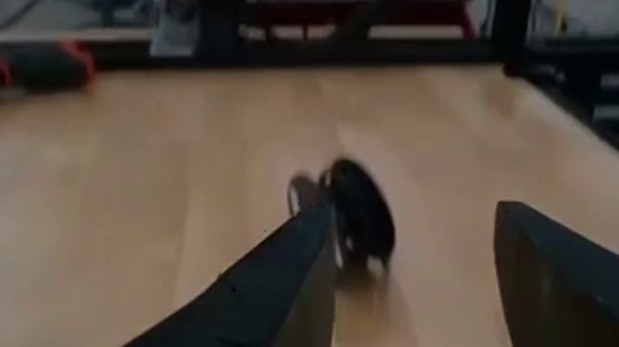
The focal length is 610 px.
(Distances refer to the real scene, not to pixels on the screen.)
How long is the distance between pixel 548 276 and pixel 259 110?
0.551 metres

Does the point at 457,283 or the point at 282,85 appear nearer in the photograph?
the point at 457,283

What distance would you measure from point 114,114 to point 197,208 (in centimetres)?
20.7

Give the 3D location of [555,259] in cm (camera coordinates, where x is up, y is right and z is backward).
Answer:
(-1.1, 3.3, -8.0)

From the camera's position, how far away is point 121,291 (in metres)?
0.370

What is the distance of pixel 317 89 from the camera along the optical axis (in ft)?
2.208

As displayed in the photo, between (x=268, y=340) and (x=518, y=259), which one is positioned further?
(x=518, y=259)

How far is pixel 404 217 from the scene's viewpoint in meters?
0.440

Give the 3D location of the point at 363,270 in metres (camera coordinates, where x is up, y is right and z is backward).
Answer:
(-0.060, 0.034, -0.386)

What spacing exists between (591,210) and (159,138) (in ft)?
1.207

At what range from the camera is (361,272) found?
15.11 inches

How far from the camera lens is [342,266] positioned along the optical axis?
1.267ft

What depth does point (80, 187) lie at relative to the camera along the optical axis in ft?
1.567

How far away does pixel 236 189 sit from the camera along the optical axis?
0.477m

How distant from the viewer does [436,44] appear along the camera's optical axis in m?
0.776

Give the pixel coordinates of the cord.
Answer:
[357,212]

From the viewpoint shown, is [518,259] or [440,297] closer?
[518,259]

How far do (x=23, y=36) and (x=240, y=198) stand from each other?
511mm
